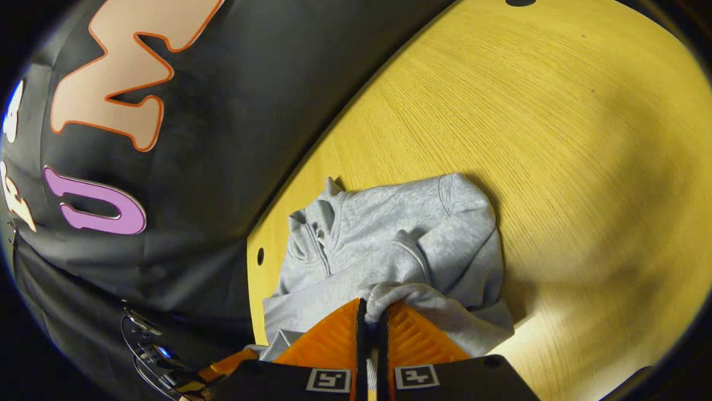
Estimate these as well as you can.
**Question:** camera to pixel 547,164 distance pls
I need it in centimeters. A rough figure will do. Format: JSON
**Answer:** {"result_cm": 17}

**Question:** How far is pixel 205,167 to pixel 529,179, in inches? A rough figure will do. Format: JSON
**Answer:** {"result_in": 20}

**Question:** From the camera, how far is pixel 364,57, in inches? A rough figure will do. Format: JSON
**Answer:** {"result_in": 14}

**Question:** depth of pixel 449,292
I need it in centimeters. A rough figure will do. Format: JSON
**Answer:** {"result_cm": 18}

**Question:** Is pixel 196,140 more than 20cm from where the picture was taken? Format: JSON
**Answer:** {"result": true}

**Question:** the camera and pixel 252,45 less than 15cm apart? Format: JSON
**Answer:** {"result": false}

